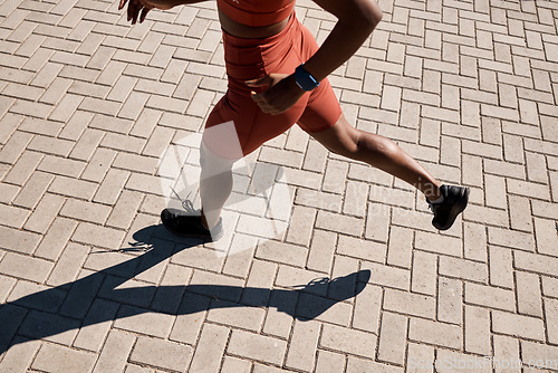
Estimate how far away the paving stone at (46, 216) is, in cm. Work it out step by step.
Endpoints: (56, 195), (33, 231)
Real size: about 28.0 cm
Apparent size = sqrt((56 - 33)^2 + (231 - 195)^2) = 43 px
Focal length: about 490 px
Distance from the camera = focal length * real size / apparent size = 490 * 28.0 / 43 = 319.1 cm
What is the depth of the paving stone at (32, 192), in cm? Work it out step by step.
Endpoints: (44, 172), (21, 206)
Real size: about 27.2 cm
Apparent size = sqrt((44 - 21)^2 + (206 - 172)^2) = 41 px
Distance from the camera = focal length * real size / apparent size = 490 * 27.2 / 41 = 325.1 cm
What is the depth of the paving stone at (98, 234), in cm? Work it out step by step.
Endpoints: (75, 231), (122, 241)
Real size: about 30.5 cm
Apparent size = sqrt((122 - 75)^2 + (241 - 231)^2) = 48 px
Distance from the camera = focal length * real size / apparent size = 490 * 30.5 / 48 = 311.4 cm
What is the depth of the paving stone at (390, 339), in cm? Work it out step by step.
Endpoints: (395, 313), (390, 363)
Real size: about 28.3 cm
Apparent size = sqrt((395 - 390)^2 + (363 - 313)^2) = 50 px
Distance from the camera = focal length * real size / apparent size = 490 * 28.3 / 50 = 277.3 cm
